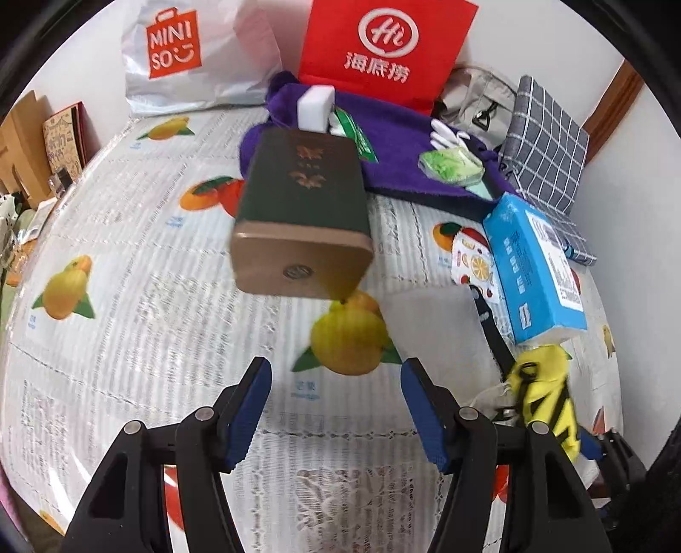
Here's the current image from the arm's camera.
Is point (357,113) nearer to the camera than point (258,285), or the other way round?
Point (258,285) is closer.
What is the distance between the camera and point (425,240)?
Close to 238mm.
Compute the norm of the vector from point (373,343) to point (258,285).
Roughly 87mm.
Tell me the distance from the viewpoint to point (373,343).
Maybe 178mm.
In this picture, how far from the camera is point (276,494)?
The depth is 118mm.
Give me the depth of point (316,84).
Point (316,84) sits about 304mm away.
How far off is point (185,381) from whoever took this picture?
It's about 136mm away.
